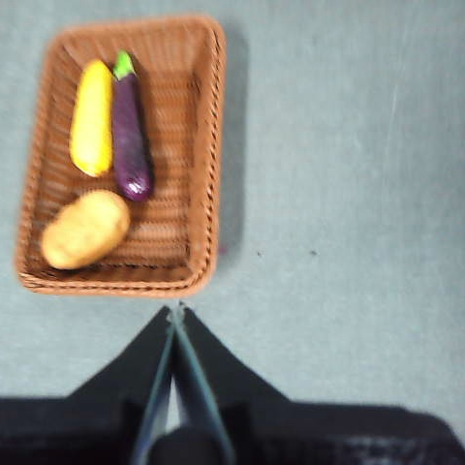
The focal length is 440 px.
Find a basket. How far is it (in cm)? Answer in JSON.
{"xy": [165, 259], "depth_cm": 44.7}
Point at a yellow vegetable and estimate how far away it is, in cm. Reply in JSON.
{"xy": [91, 131], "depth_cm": 45.0}
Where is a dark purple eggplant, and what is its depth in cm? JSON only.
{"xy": [132, 167], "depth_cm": 43.0}
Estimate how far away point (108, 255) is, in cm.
45.7
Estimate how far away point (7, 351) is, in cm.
45.9
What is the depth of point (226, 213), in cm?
45.4
